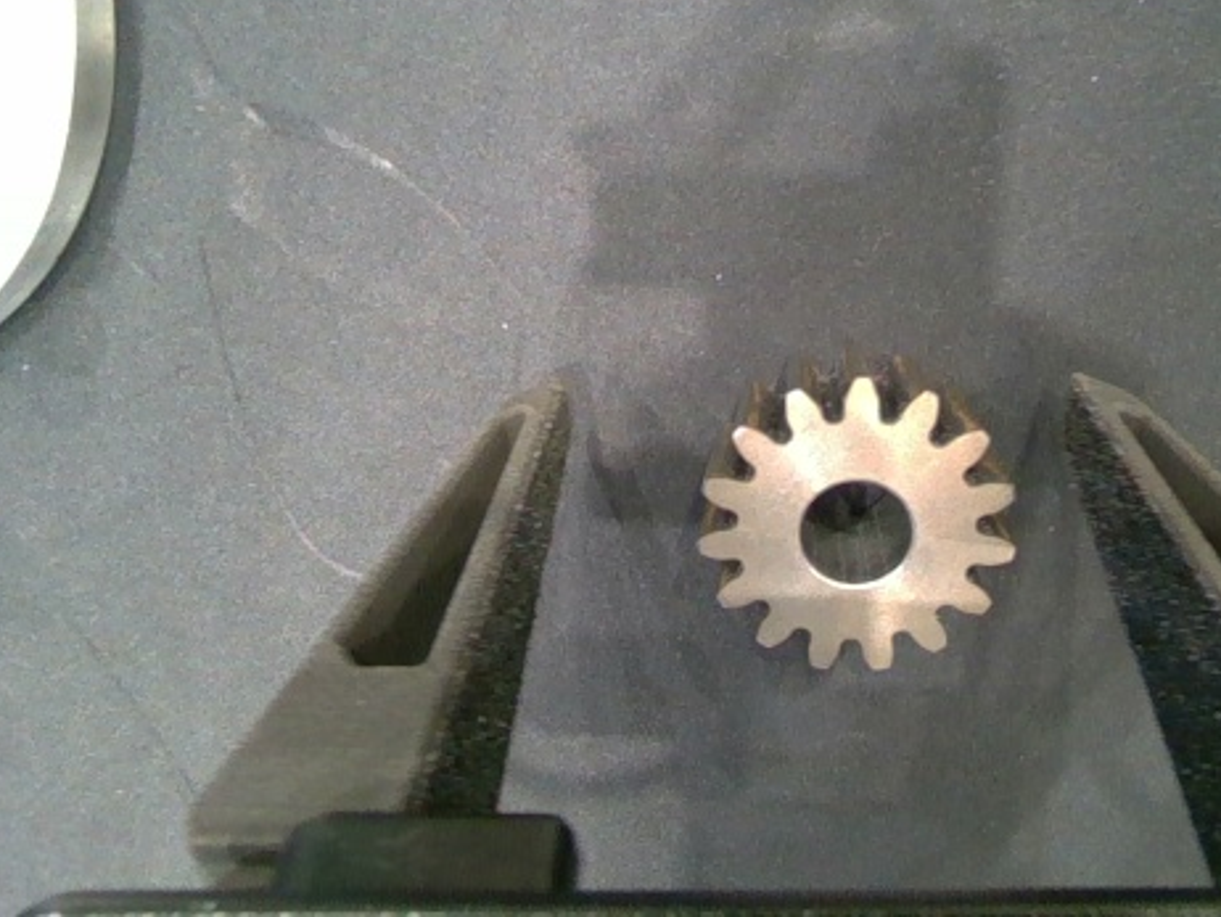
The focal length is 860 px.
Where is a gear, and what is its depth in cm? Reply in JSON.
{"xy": [910, 511], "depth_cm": 10.6}
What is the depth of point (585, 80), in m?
0.121
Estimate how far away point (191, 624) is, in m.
0.154
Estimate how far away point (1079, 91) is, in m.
0.116
